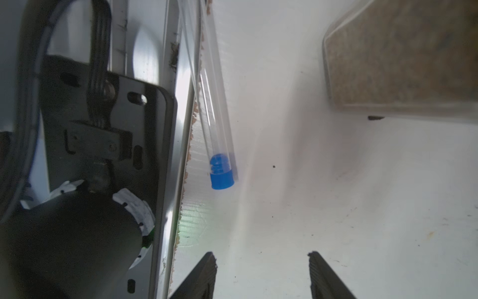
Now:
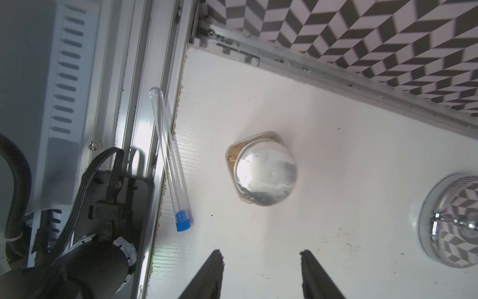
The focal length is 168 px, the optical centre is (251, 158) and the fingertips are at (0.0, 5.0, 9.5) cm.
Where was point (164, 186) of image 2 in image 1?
[193, 107]
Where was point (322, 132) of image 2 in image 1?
out of view
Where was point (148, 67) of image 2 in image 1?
out of view
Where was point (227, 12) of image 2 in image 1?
out of view
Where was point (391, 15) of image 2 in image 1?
out of view
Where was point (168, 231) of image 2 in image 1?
[201, 186]
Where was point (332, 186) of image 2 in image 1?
out of view
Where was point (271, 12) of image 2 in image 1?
out of view
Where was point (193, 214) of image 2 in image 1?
[239, 163]
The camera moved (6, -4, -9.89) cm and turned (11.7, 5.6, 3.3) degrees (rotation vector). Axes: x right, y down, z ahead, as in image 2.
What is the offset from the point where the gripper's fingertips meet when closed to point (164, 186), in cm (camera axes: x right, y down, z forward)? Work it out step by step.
In image 1: (193, 107)
Lens distortion: small, but non-square pixels can throw off triangulation
Depth ≈ 21.8 cm
Right of the camera ≈ -11.4 cm
Down from the camera ≈ 3.4 cm
From the fingertips = (right, down, depth) - fingertips = (-11.4, 3.4, 21.8) - (0.0, 5.0, 9.5) = (-11.4, -1.6, 12.3) cm
Is that point where the fingertips would close? no
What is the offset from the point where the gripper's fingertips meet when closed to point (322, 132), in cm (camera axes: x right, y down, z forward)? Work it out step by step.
In image 1: out of view, so can't triangulate
Depth ≈ 25.5 cm
Right of the camera ≈ 10.8 cm
Down from the camera ≈ -3.7 cm
From the fingertips = (right, down, depth) - fingertips = (10.8, -3.7, 25.5) - (0.0, 5.0, 9.5) = (10.8, -8.7, 16.0) cm
Is that point where the fingertips would close? no
